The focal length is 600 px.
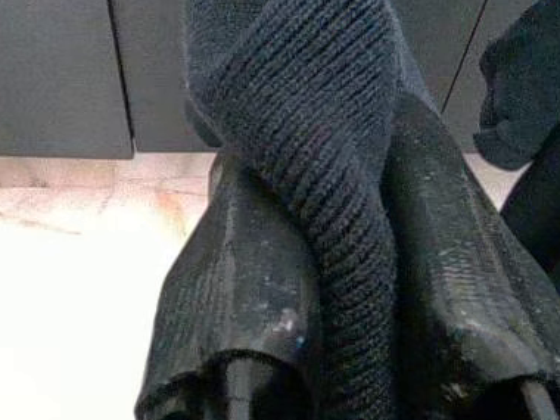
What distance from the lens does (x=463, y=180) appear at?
6.8cm

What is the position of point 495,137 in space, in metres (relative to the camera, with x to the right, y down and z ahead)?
(0.171, -0.058, 0.477)

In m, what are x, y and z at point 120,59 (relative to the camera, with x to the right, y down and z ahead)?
(-0.178, -0.167, 0.640)

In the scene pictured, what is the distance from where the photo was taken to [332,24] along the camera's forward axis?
6.2cm

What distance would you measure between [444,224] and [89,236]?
98.2 cm

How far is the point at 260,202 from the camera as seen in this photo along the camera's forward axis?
0.06 meters

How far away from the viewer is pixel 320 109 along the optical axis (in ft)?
0.20

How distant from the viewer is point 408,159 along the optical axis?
70 mm

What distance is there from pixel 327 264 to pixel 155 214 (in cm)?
98.3

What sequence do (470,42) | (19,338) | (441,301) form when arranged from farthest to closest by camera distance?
(19,338) → (470,42) → (441,301)

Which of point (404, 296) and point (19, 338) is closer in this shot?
point (404, 296)

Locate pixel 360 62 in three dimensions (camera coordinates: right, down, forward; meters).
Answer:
(0.009, -0.016, 0.063)

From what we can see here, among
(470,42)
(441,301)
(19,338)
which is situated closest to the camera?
(441,301)

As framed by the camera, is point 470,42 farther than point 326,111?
Yes

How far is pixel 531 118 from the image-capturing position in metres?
0.43

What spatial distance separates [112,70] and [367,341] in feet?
2.10

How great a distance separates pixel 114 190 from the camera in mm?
1043

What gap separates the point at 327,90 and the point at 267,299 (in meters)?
0.02

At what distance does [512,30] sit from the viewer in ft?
1.41

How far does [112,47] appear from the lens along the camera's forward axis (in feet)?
2.03

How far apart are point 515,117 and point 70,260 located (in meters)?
0.74

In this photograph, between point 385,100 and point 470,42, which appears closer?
point 385,100
